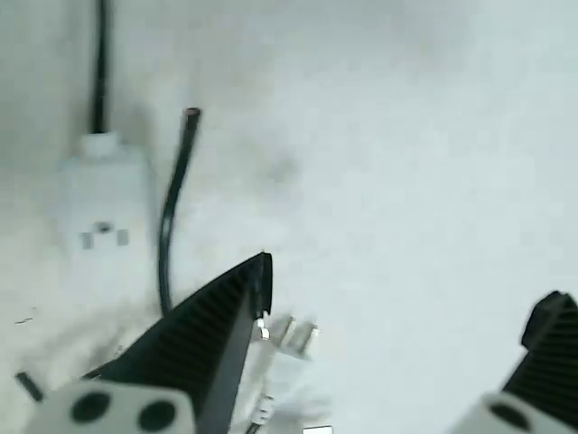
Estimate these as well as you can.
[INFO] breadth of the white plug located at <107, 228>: 3.8 centimeters
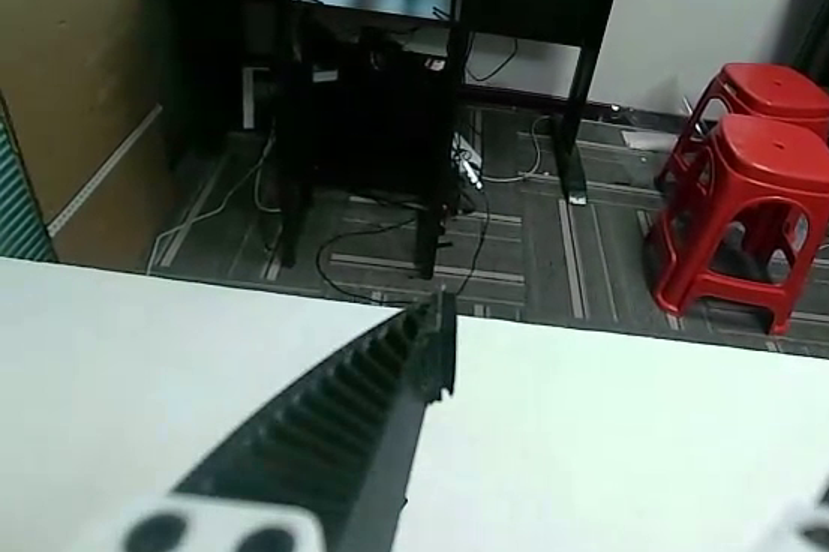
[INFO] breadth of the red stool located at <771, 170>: 38.7 centimeters
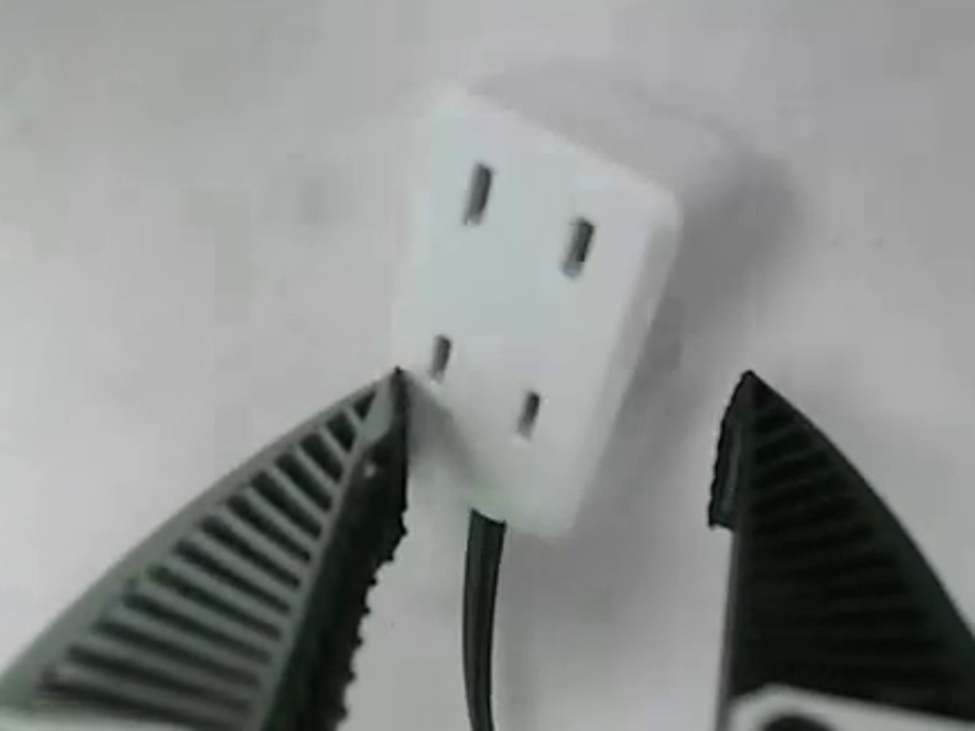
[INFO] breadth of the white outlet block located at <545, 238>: 3.2 centimeters
